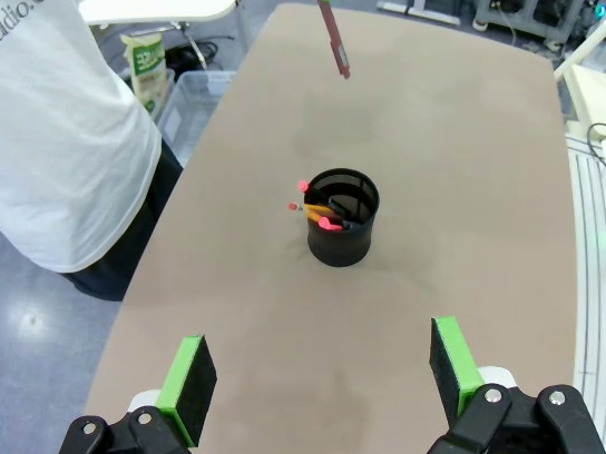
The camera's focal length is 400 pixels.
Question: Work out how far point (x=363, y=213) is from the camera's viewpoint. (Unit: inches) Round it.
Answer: Point (x=363, y=213) sits about 19 inches away.

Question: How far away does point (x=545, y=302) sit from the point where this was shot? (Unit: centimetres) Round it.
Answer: About 47 centimetres from the camera.

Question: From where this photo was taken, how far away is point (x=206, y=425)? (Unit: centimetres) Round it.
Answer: Estimated at 42 centimetres.

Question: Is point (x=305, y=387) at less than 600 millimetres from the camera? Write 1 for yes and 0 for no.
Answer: 1

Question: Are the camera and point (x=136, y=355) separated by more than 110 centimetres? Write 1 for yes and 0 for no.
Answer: 0

